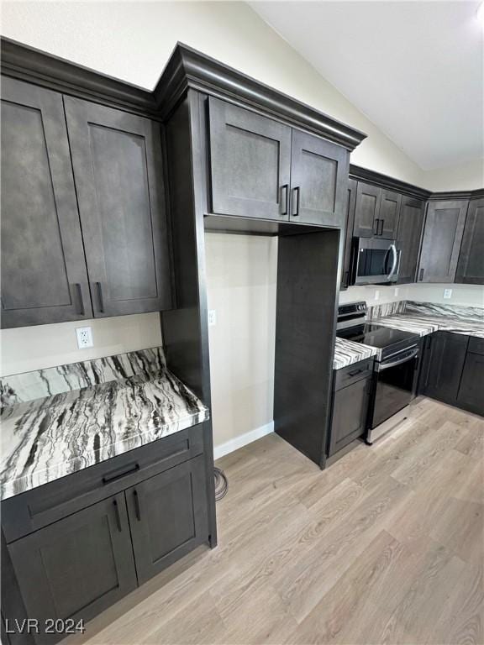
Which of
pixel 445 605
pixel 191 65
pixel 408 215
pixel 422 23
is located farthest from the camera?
pixel 408 215

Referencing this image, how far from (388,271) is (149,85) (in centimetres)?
235

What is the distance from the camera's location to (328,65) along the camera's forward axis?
2.00 metres

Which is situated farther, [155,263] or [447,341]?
[447,341]

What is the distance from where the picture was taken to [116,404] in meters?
1.34

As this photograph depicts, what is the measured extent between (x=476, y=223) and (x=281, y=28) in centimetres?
264

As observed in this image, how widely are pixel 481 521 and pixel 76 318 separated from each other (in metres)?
2.77

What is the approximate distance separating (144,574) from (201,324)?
127 cm

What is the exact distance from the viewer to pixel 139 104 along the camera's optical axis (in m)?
1.17

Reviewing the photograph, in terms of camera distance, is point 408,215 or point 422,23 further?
point 408,215

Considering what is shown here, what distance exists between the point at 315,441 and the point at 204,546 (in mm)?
1076

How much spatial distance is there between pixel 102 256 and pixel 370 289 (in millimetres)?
2918

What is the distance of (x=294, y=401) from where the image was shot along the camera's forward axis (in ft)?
7.50

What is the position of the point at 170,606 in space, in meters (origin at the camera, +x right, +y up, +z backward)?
(-0.36, -1.45, -1.31)

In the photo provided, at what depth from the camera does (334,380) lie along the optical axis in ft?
6.34

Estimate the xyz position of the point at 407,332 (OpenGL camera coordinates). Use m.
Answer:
(1.68, -0.10, -2.62)

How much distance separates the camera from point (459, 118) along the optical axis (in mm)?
2350

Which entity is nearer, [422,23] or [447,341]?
[422,23]

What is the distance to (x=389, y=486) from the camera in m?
1.98

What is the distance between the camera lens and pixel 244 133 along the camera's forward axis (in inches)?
47.2

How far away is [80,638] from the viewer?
118 cm

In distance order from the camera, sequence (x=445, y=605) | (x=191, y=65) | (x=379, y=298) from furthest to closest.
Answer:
(x=379, y=298)
(x=445, y=605)
(x=191, y=65)

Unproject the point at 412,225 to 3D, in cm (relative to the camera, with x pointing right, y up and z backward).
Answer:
(189, 107, -284)
